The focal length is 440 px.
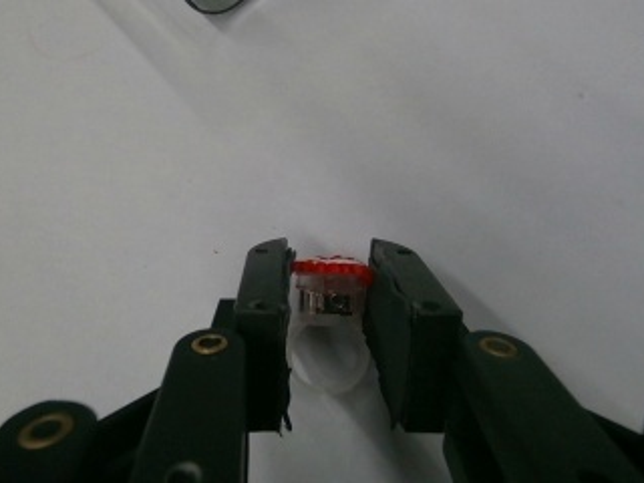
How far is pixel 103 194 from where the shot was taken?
0.422ft

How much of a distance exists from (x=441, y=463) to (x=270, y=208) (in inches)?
3.01

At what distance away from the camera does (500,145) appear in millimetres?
124

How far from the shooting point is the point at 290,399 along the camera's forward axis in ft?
0.356

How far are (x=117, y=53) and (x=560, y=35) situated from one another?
5.47 inches

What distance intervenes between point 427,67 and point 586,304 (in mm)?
77

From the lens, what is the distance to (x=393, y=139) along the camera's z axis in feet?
0.413

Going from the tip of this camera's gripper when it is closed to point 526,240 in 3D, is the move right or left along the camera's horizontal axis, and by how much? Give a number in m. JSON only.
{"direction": "right", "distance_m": 0.052}

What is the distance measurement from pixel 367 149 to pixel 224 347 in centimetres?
7.9

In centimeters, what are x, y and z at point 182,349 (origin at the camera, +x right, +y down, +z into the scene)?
(-2.1, 1.6, 6.3)

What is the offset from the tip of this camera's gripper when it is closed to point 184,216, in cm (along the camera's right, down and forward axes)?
(-3.9, -1.4, 1.2)

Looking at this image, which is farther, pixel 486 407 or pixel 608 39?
pixel 608 39

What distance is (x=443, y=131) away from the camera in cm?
12.6

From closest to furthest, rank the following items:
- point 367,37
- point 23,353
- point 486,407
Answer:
1. point 486,407
2. point 23,353
3. point 367,37

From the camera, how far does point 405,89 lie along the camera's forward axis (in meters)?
0.131

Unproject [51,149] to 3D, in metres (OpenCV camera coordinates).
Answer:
(-0.088, -0.030, 0.135)

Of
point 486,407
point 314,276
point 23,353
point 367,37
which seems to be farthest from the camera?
point 367,37

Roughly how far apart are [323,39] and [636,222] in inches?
3.95

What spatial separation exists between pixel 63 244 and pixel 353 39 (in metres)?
0.109

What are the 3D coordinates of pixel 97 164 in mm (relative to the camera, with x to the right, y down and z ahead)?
(-71, -24, 132)

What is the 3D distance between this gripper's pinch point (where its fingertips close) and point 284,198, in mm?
23

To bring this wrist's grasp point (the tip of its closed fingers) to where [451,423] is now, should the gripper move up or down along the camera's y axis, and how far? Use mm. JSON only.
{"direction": "down", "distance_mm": 22}

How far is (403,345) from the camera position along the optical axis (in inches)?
2.86

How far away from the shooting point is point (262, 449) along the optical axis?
0.346ft

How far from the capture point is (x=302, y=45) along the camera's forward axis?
138mm

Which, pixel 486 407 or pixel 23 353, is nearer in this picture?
pixel 486 407
